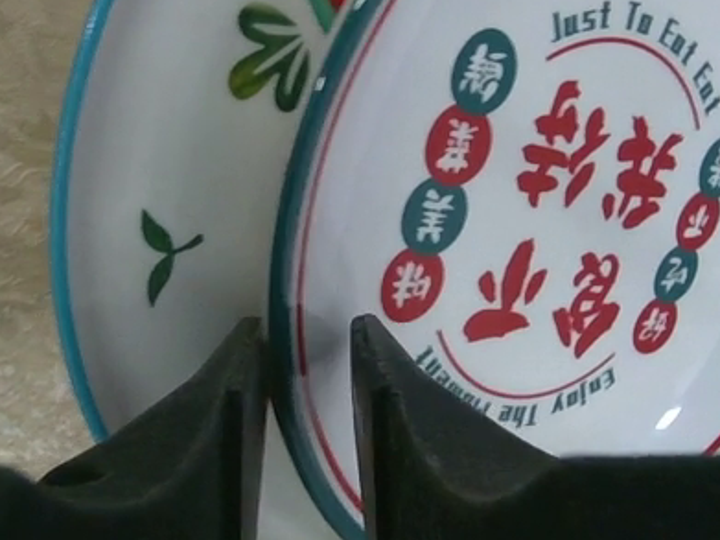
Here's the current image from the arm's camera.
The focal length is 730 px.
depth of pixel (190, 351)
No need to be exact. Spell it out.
Fourteen centimetres.
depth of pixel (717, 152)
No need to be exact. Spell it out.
Nineteen centimetres.
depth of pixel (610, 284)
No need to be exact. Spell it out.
Nineteen centimetres.
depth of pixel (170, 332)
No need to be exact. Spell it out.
Fourteen centimetres.
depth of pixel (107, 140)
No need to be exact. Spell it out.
Twelve centimetres.
